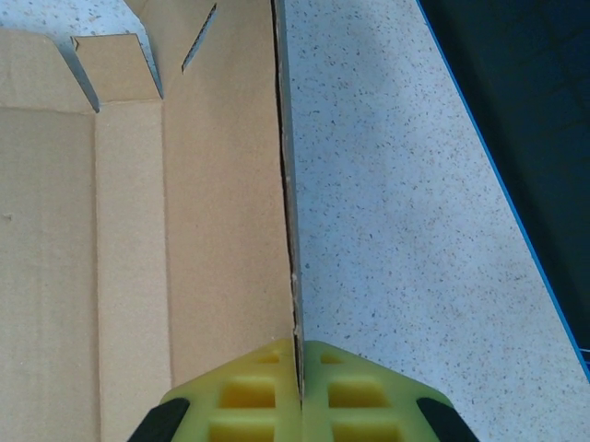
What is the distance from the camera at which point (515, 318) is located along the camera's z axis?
39.1cm

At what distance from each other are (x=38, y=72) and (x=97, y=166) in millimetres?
71

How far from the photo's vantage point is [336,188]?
1.070 feet

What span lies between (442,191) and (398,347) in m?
0.163

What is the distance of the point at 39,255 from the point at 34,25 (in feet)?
0.531

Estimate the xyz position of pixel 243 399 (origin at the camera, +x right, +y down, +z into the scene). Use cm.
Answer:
(-1.1, 3.6, 7.3)

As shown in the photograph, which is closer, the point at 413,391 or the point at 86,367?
the point at 413,391

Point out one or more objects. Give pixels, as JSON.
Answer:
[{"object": "held wall", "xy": [234, 230]}, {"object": "raised wall", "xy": [221, 184]}]

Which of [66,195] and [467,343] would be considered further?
[467,343]

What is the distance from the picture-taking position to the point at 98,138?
0.251 metres

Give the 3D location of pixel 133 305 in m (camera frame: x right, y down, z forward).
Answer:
(-0.112, 0.056, 0.247)

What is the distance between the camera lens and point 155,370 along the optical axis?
0.246 m

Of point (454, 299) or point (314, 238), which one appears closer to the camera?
point (314, 238)

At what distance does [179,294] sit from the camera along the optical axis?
0.238 m

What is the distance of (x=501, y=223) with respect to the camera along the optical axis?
1.308 ft

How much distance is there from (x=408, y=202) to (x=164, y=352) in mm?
254

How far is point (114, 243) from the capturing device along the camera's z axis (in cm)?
24.9

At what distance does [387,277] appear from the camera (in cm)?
33.6
